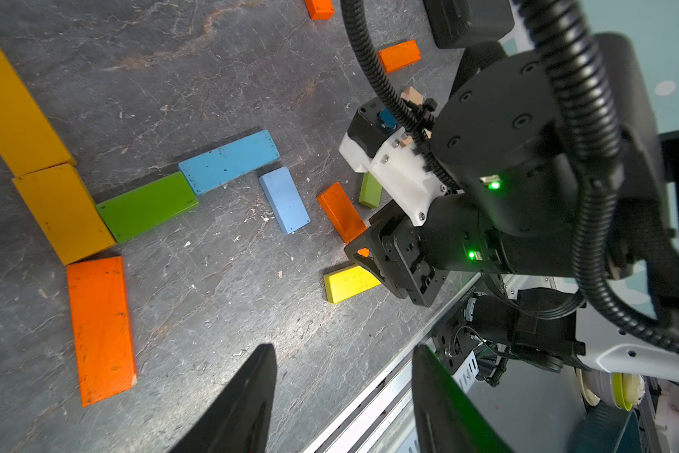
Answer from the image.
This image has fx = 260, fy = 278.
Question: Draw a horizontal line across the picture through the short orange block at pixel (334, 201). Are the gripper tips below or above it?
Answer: below

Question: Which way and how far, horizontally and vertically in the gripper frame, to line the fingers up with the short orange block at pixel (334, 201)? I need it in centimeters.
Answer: left: 0.8 and down: 3.7

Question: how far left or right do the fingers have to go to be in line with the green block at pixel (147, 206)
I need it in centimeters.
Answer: left: 15.0

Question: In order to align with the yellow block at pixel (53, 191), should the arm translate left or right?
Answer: left

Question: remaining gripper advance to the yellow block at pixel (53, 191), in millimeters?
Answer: 100

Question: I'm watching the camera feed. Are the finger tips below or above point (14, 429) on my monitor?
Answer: above

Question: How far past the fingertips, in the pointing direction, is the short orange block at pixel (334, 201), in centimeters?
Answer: 20.7

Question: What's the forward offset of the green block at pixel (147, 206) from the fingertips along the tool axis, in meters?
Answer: 0.120

